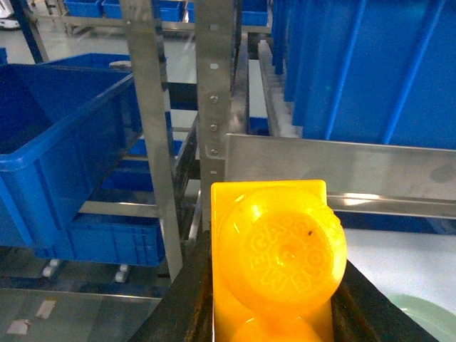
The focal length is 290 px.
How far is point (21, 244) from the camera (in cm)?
43.3
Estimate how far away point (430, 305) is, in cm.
36.0
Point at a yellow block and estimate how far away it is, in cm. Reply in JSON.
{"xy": [281, 236], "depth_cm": 6.6}
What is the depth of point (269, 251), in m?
0.066
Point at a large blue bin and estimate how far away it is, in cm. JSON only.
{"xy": [58, 142], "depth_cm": 43.0}
